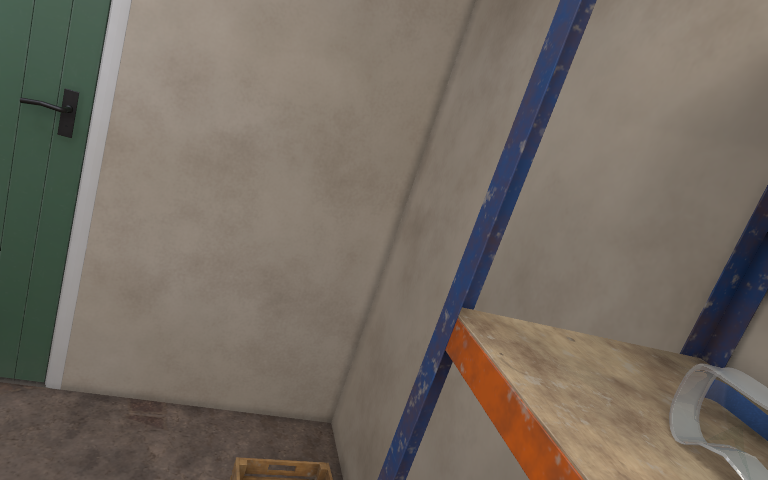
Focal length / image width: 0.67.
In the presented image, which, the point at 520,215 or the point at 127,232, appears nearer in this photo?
the point at 520,215

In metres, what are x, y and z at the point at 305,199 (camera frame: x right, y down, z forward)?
(-0.287, -0.148, 1.902)

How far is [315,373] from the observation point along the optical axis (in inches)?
84.67

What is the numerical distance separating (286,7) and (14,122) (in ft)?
3.037

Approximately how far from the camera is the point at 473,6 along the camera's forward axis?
1.815 metres

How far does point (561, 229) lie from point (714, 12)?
17.74 inches

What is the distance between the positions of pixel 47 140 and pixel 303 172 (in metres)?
0.817

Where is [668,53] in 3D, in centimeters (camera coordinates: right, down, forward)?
(49.8, -32.7, 91.0)

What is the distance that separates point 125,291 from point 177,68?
0.804 m

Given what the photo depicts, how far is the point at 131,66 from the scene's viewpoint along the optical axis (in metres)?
1.635

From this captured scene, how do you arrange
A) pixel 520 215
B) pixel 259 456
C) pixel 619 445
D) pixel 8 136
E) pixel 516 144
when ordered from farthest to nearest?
pixel 259 456
pixel 8 136
pixel 520 215
pixel 516 144
pixel 619 445

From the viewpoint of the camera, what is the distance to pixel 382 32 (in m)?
1.774

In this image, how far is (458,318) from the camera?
0.566 meters

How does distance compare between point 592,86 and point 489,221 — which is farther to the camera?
point 592,86

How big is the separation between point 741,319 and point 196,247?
1.650m

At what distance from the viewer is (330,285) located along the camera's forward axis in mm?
2037

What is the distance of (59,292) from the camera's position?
1825 millimetres

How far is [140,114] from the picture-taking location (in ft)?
5.528

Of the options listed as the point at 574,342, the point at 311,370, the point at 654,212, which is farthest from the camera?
the point at 311,370

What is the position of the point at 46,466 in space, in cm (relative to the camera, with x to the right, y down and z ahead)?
(-103.7, 69.6, 159.7)

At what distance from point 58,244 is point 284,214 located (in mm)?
765

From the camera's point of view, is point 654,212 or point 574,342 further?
point 654,212

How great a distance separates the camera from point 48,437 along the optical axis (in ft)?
5.583
